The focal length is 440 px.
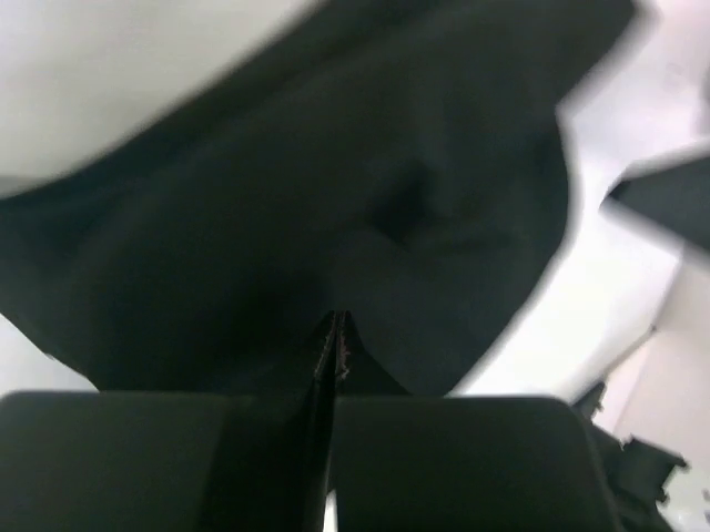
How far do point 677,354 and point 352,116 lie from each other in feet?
2.683

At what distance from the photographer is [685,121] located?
0.419m

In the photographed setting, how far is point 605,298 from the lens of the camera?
48.8 centimetres

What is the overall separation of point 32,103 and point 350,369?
0.109 metres

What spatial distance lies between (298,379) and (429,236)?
0.130 m

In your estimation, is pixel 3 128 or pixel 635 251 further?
pixel 635 251

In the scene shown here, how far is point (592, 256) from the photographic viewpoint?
0.414 m

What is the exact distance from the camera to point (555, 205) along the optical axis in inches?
9.36

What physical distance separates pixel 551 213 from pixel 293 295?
0.153 m

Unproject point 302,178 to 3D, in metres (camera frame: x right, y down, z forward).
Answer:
(-0.019, -0.033, 0.160)

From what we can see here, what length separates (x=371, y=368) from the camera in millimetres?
95

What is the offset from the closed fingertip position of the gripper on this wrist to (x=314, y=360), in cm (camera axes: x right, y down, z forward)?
(-0.3, 0.4, -5.0)

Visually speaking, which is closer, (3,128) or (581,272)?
(3,128)

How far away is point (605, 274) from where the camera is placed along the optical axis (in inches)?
17.91

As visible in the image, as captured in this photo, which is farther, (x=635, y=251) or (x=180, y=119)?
(x=635, y=251)

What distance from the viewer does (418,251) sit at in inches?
7.98

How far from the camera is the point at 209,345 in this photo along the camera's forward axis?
0.160m

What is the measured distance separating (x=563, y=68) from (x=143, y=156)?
200mm

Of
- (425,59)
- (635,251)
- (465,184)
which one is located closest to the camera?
(425,59)

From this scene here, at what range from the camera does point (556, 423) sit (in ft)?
0.108

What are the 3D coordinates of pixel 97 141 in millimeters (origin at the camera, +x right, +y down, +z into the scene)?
(-76, -38, 127)

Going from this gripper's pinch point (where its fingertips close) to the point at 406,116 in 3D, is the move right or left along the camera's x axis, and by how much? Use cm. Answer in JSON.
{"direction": "right", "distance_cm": 2.7}

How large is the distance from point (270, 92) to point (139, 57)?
4.1cm

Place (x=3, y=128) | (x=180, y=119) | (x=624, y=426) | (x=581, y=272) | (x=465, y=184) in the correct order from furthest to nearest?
(x=624, y=426) → (x=581, y=272) → (x=465, y=184) → (x=180, y=119) → (x=3, y=128)

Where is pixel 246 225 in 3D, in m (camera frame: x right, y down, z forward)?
(-0.038, -0.016, 0.154)

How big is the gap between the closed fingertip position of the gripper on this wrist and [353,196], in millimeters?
52

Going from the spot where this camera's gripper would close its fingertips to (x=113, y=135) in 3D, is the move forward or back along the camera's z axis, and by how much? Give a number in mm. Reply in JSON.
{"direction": "back", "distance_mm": 21}
